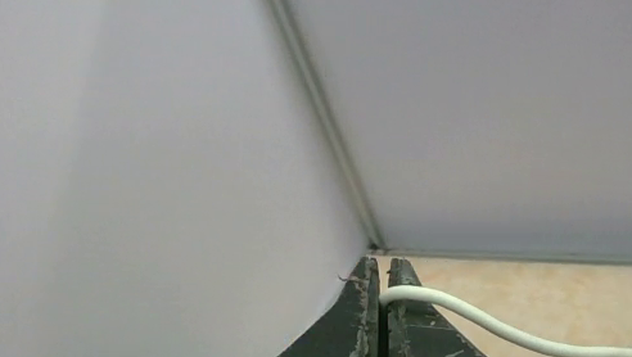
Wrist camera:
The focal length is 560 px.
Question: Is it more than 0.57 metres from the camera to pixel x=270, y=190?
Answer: yes

